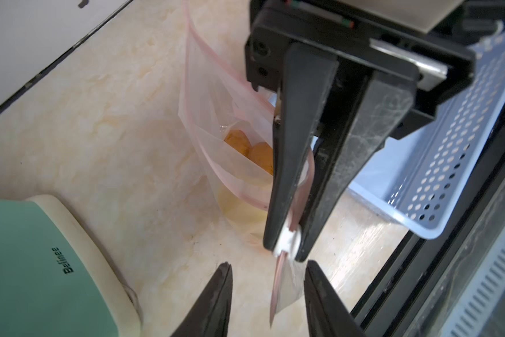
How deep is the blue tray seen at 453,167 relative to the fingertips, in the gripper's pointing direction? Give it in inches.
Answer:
6.2 in along the approach axis.
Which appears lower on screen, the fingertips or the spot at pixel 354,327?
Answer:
The spot at pixel 354,327 is lower in the picture.
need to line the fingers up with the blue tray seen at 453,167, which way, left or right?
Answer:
Right, no doubt.
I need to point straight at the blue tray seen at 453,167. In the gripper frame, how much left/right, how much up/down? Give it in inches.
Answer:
It's 9.5 in to the right and 1.0 in down.
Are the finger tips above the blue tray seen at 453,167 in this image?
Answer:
No.
